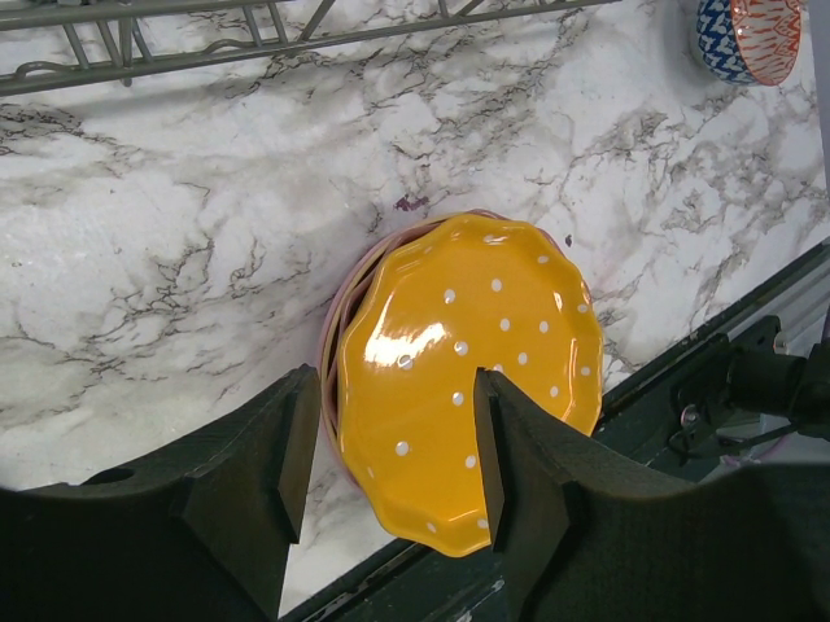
left or right: the blue-patterned bowl at pixel (728,31) position relative to gripper in the image?
Right.
Horizontally in the frame, is the orange white-dotted scalloped plate at pixel (476,294) to the right or left of the hand?
Right.
To head to the blue-patterned bowl at pixel (728,31), should the orange white-dotted scalloped plate at pixel (476,294) move down or up in the image?
Up.
